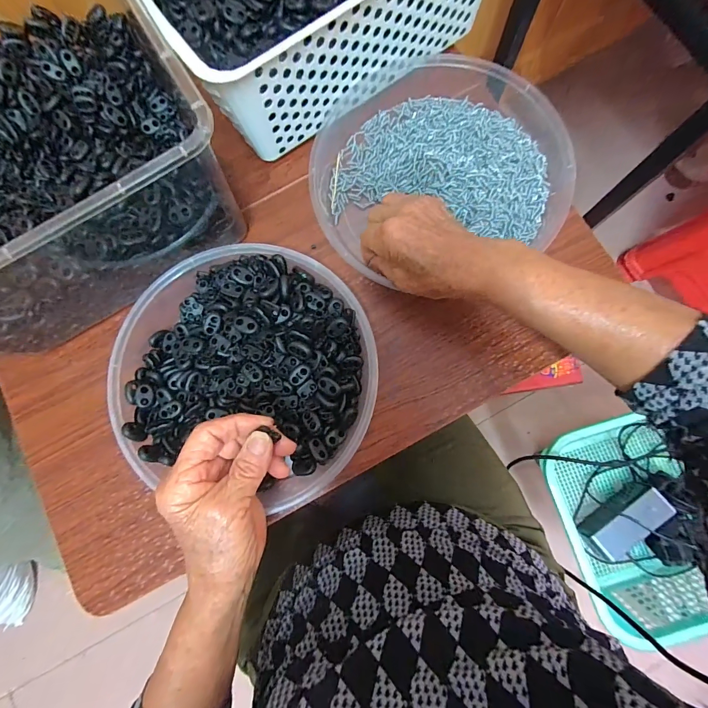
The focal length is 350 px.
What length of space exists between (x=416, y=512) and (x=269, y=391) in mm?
201

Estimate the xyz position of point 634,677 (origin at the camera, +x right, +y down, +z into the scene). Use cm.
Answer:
(13.0, 15.0, 16.3)

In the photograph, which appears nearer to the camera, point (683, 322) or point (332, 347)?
point (683, 322)

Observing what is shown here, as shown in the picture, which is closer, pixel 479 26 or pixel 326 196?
pixel 326 196

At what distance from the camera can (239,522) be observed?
0.220m

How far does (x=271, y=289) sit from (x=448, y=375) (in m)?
0.177

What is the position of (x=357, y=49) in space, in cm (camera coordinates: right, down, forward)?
(0.3, -26.4, 30.5)

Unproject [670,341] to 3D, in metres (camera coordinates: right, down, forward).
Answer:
(0.190, -0.007, 0.211)

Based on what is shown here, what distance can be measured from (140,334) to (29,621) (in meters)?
1.973

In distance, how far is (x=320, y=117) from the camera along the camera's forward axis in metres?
0.348

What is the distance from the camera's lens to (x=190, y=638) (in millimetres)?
228

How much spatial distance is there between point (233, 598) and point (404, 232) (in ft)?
0.905

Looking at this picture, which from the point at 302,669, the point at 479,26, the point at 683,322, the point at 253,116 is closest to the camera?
the point at 683,322

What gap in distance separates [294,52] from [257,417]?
0.917 ft

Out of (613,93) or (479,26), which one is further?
(613,93)

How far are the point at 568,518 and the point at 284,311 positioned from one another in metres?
0.515

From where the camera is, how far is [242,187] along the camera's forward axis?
367mm

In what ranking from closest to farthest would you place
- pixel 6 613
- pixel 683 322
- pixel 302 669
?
pixel 683 322 → pixel 302 669 → pixel 6 613

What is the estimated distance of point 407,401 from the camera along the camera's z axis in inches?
12.77

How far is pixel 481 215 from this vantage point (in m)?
0.318

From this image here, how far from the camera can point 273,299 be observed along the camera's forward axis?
0.296 m

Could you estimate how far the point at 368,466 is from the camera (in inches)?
12.66

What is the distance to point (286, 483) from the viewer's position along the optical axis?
1.046ft
